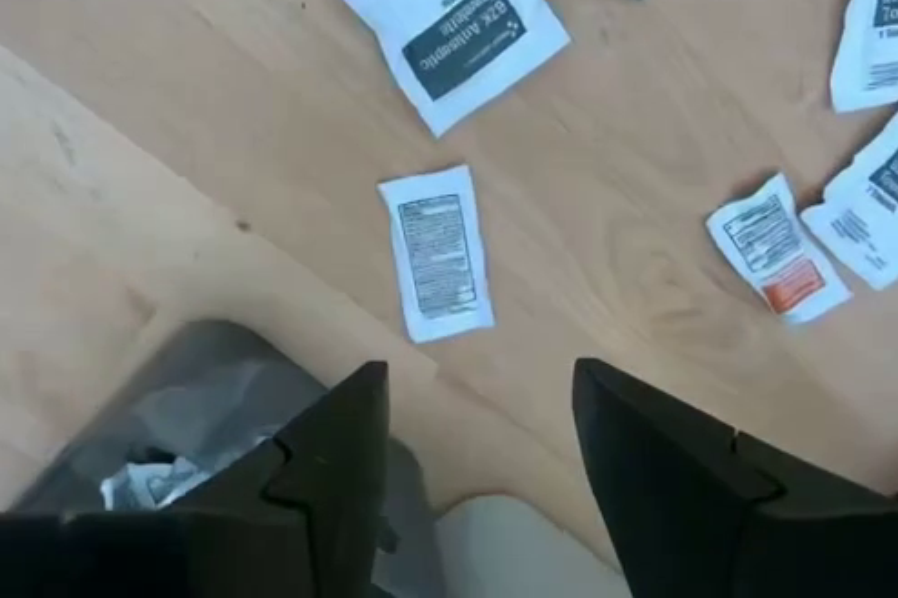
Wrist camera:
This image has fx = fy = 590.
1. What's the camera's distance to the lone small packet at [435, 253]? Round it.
21 cm.
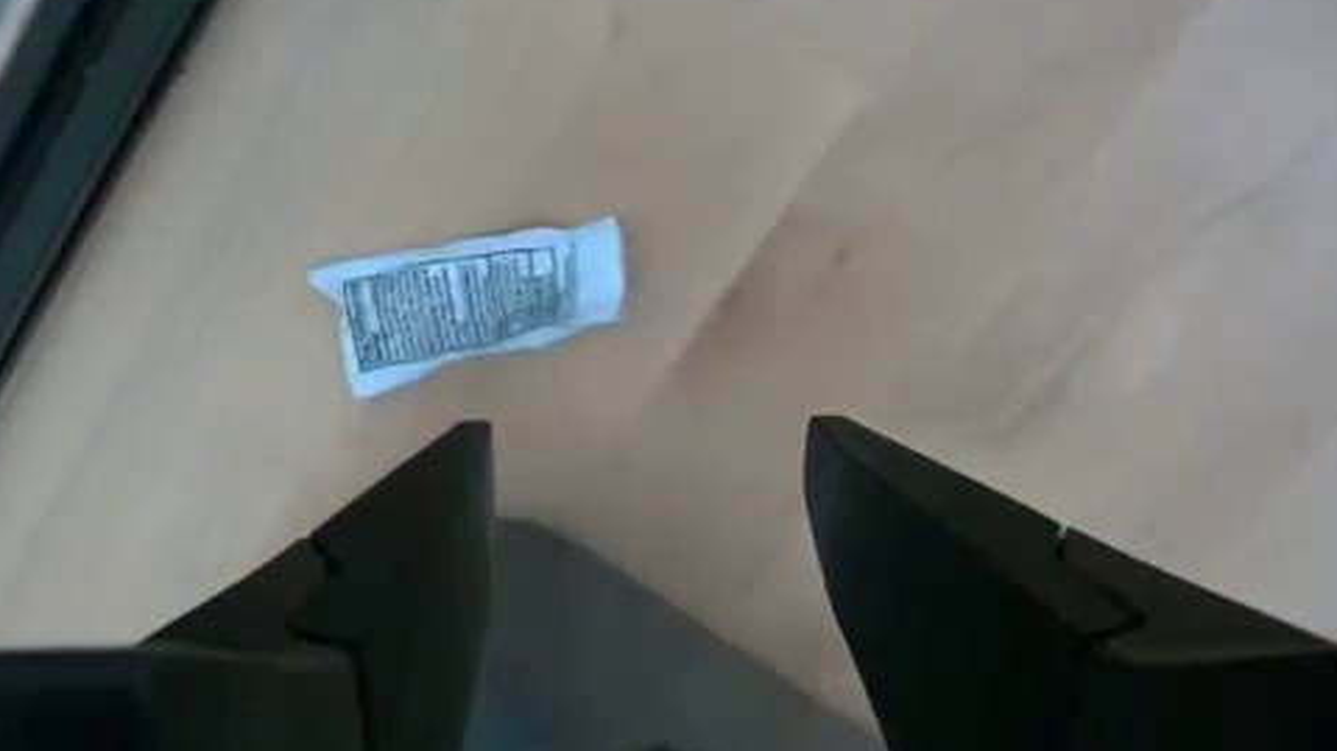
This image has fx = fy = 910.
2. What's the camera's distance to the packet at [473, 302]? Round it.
18 cm.
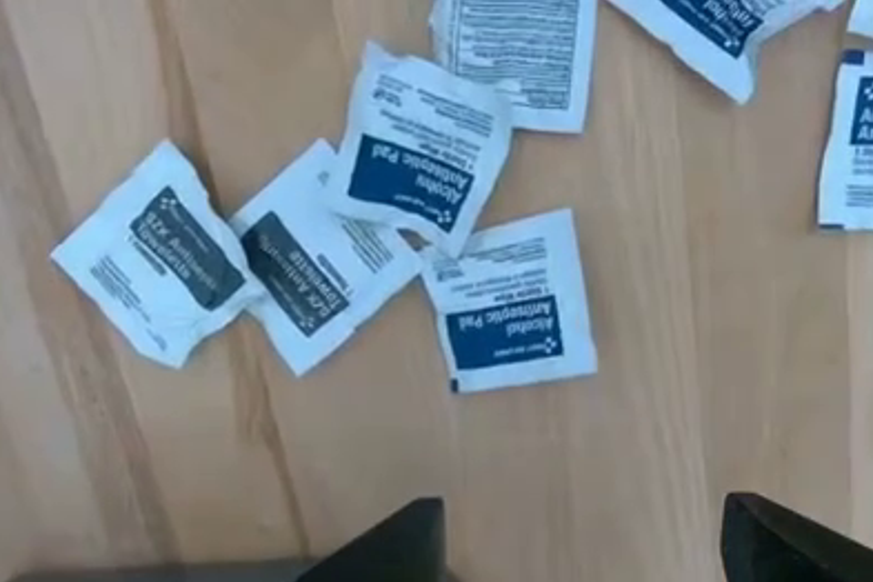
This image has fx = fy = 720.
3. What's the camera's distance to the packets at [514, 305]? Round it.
22 cm.
